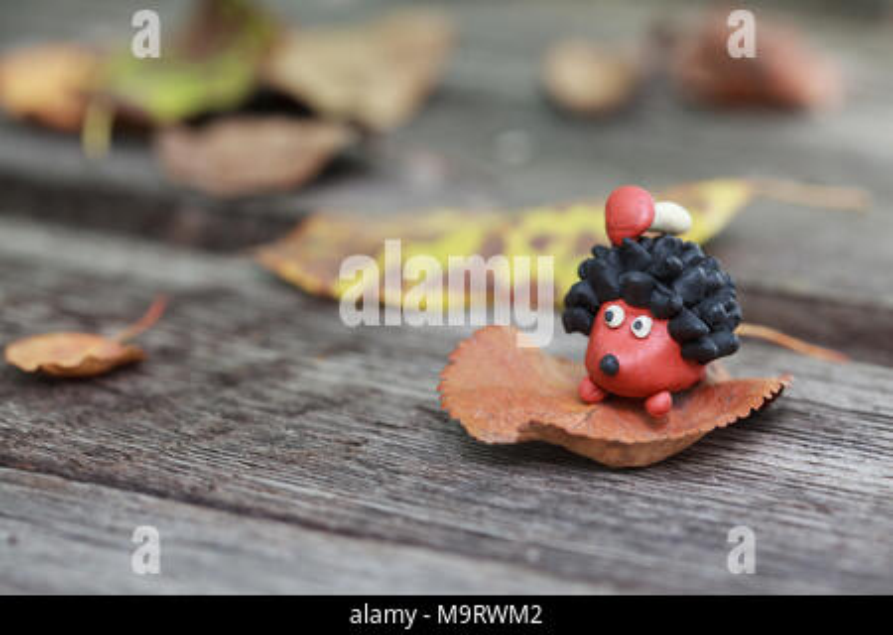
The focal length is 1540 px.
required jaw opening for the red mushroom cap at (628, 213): 0.3 inches
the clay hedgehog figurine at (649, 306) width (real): 1.1 inches
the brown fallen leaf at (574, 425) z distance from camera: 9.9 inches
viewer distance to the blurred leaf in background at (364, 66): 17.1 inches
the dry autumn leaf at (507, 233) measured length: 5.1 inches
